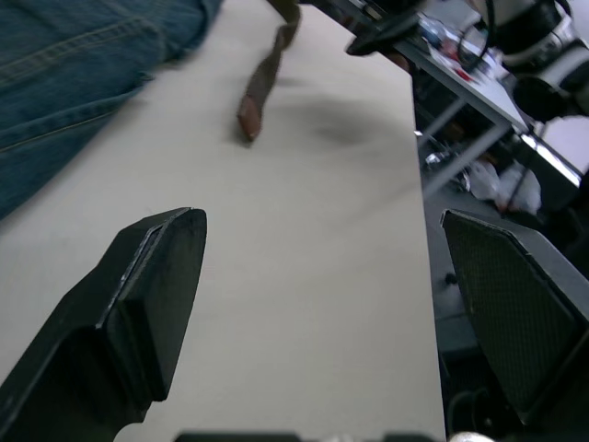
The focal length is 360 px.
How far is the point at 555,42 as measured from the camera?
1.140ft

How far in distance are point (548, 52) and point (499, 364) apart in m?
0.40

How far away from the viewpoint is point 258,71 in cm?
31.2

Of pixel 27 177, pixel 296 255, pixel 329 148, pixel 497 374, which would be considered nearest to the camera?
pixel 497 374

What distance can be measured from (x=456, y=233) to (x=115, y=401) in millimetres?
83

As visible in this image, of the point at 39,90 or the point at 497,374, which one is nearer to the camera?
the point at 497,374

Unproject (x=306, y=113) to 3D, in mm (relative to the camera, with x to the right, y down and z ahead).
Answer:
(13, -105, 358)

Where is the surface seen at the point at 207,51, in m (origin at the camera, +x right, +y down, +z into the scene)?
(-0.081, -0.159, 0.338)

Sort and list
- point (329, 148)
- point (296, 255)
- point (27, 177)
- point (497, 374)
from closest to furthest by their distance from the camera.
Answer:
point (497, 374) → point (27, 177) → point (296, 255) → point (329, 148)

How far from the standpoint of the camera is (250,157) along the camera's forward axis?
275 millimetres

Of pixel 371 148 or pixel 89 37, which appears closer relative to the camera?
pixel 89 37

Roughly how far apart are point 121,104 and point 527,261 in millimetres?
229

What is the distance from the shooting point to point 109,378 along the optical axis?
0.06 m

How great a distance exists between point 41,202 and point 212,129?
0.13 meters

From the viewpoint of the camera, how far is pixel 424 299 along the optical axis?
0.27 meters

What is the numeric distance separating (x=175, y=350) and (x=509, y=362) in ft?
0.22

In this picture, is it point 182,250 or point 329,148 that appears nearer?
point 182,250

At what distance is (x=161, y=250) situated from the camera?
0.07m

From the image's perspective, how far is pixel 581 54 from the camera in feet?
1.14

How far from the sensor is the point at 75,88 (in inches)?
8.08

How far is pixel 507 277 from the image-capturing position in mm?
71

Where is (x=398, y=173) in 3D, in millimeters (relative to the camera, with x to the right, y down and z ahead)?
(107, -48, 374)
